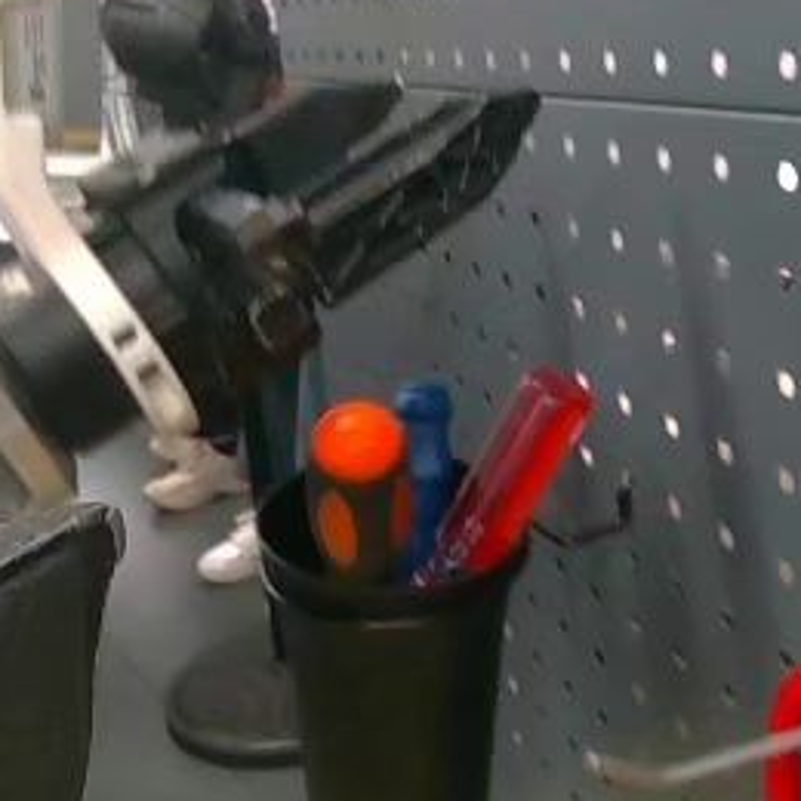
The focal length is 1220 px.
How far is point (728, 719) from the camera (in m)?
0.35
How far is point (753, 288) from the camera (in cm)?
29.3
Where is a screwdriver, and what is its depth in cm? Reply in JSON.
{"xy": [355, 479], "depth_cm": 32.4}
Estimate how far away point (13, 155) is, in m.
0.26
